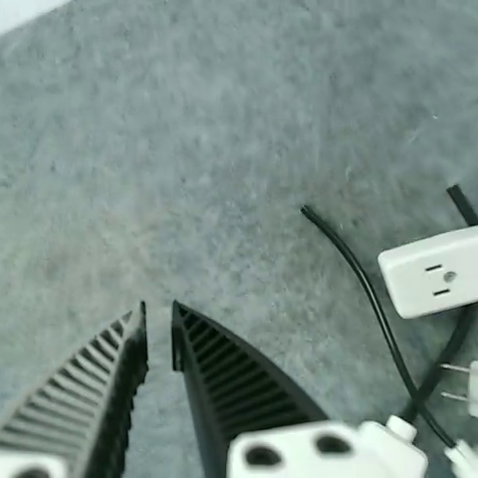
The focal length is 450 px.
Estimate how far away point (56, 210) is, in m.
0.29
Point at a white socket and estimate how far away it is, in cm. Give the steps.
Location: (443, 270)
Opposite edges: (438, 235), (457, 305)
Apparent span = √((457 − 438)² + (305 − 235)²) = 73 px
True span ≈ 3.2 cm
Distance = focal length × true span / apparent span = 450 × 3.2 / 73 = 19.7 cm
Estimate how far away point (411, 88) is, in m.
0.24
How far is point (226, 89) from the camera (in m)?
0.28
